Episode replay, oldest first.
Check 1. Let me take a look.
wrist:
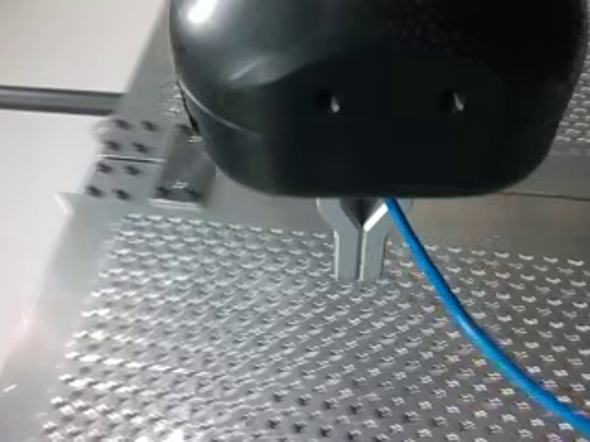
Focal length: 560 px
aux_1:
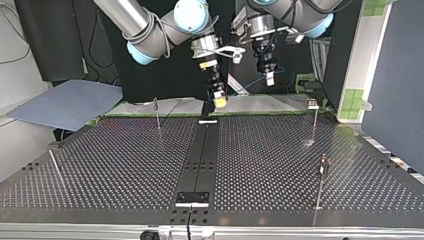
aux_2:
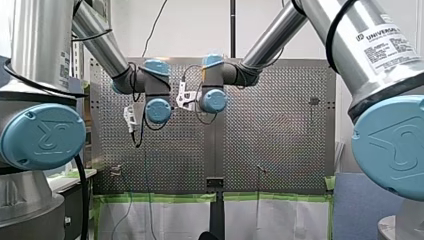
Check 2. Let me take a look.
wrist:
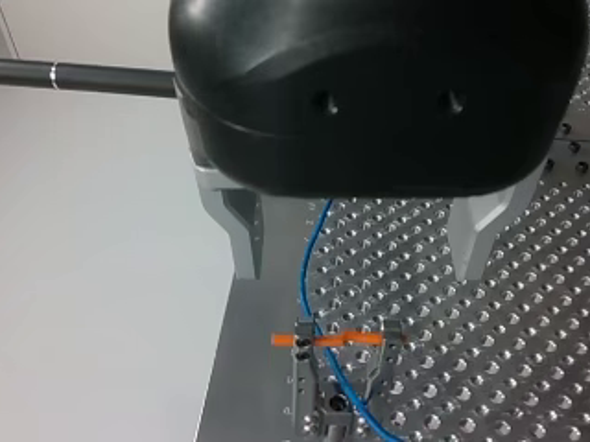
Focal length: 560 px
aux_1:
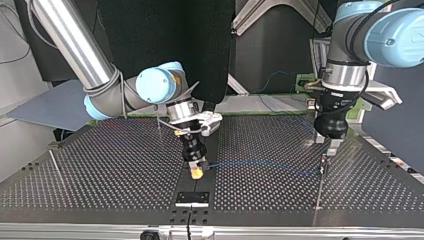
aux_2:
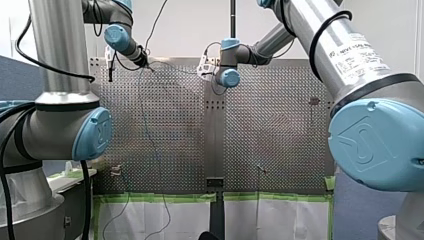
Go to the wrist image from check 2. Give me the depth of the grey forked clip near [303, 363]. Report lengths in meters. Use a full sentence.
The distance between the lens and the grey forked clip near [303, 363] is 0.170 m.

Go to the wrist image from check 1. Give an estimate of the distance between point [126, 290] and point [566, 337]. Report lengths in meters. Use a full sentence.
Point [126, 290] and point [566, 337] sit about 0.369 m from each other.

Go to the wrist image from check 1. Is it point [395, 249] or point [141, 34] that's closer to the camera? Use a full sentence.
In the depth comparison of point [395, 249] and point [141, 34], the closer one is point [395, 249].

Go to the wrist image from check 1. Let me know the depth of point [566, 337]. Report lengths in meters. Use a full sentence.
Relative to the camera, point [566, 337] sits at a depth of 0.430 m.

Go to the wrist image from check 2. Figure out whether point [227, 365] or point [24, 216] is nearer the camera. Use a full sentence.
Depth-wise, of point [24, 216] and point [227, 365], the nearer is point [227, 365].

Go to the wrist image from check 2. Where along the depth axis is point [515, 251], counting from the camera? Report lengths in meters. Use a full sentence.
Looking through the camera, point [515, 251] is about 0.416 m away.

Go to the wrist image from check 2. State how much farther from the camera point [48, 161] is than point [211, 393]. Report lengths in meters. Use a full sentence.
The camera's distance to point [48, 161] is greater than its distance to point [211, 393] by 0.197 m.

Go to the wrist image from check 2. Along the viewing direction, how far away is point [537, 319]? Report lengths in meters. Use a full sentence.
Point [537, 319] sits 0.371 m from the camera.

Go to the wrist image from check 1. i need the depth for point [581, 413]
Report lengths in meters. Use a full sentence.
Point [581, 413] lies at roughly 0.394 m from the camera.

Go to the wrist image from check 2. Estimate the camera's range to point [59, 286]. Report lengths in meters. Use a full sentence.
The distance from the camera to point [59, 286] is 0.412 m.

